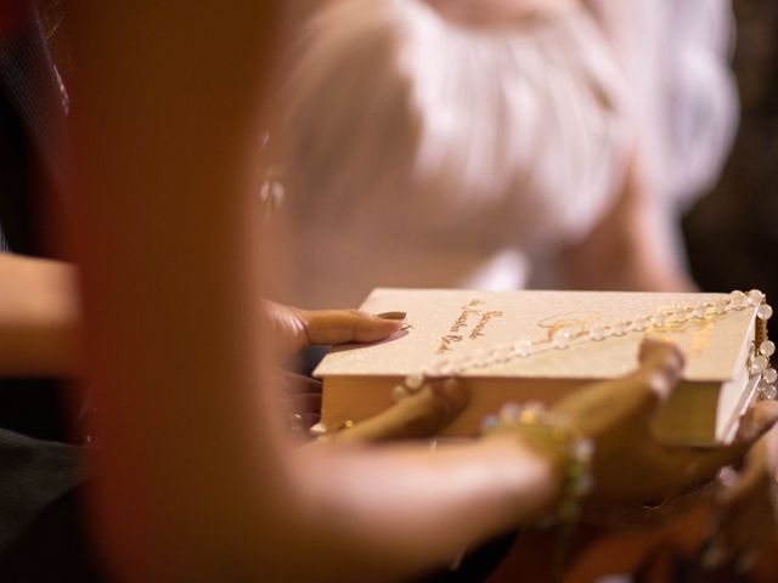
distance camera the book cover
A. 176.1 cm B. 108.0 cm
B

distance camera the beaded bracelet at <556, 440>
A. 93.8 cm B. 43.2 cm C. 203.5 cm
A

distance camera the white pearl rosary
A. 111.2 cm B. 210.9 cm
A

